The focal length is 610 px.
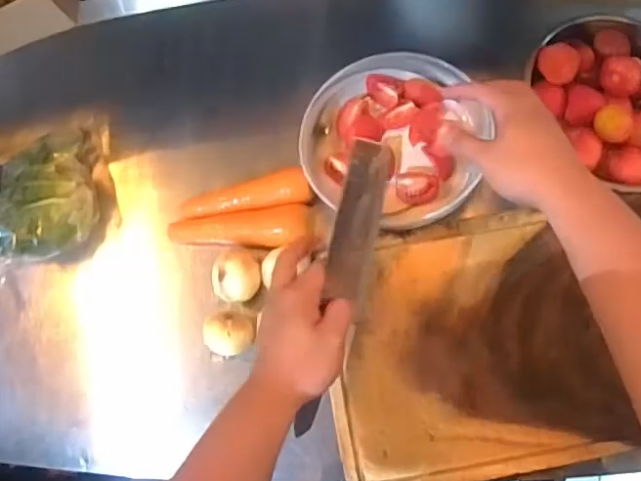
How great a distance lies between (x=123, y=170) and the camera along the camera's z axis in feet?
6.35

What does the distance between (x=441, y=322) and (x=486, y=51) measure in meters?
0.44

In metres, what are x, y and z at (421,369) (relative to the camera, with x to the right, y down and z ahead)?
(0.112, 0.143, 0.654)

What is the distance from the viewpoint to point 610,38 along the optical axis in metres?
0.65

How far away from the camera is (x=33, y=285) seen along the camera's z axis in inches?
31.11

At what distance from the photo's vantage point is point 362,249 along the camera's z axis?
59.1 centimetres

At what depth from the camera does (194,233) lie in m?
0.75

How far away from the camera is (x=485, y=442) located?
2.056 feet

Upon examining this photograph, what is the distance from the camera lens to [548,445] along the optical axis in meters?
0.62

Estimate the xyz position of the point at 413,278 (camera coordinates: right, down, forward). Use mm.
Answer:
(105, 43, 678)

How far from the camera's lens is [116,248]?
196.2 cm

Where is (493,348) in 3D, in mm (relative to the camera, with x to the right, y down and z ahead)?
(192, 119, 647)

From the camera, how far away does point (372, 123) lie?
2.402 ft
